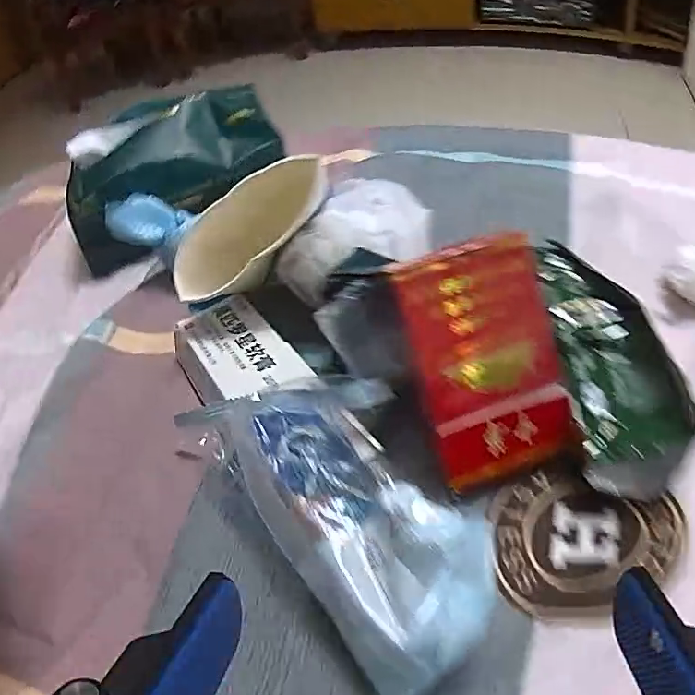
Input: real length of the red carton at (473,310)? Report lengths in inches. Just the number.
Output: 3.6
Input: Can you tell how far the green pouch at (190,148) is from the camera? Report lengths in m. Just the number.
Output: 0.322
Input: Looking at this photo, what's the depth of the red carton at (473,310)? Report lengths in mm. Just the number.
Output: 208
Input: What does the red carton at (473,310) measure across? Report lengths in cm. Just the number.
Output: 5.5
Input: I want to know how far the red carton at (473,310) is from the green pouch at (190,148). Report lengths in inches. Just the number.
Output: 10.0
